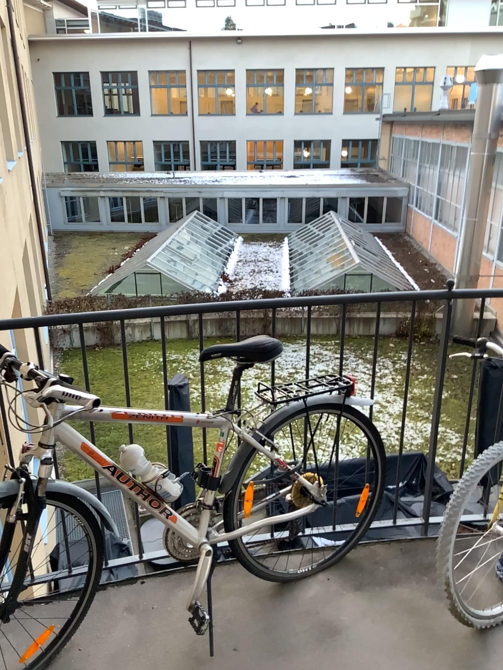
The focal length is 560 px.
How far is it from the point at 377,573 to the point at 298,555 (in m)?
0.29

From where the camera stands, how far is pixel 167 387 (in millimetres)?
1702

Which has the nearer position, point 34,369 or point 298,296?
point 34,369

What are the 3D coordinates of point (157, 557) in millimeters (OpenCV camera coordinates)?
(-345, 852, 2057)

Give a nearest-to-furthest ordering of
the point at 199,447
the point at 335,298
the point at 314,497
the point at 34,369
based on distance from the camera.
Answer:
the point at 34,369
the point at 199,447
the point at 335,298
the point at 314,497

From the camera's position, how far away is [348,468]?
214cm

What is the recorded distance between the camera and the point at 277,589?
198 centimetres

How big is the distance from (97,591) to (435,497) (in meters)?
1.34

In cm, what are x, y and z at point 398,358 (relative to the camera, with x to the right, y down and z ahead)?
(54, 11, 205)

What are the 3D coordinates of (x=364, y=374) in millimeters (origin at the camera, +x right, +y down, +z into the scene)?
(413, 169, 2016)

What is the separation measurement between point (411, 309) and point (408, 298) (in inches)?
1.9

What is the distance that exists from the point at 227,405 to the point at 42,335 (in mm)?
603

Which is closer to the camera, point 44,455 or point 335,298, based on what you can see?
point 44,455

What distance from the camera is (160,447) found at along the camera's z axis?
172 cm

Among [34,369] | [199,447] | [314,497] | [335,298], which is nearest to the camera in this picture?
[34,369]

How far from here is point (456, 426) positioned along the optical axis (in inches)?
86.8

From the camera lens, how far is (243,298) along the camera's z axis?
6.09ft

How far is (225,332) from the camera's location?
1868 mm

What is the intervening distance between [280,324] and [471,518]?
86 centimetres

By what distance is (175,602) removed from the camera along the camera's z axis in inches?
76.1

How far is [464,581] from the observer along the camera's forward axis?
6.52 feet

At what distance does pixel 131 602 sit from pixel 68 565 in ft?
1.05

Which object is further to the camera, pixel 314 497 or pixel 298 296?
pixel 314 497
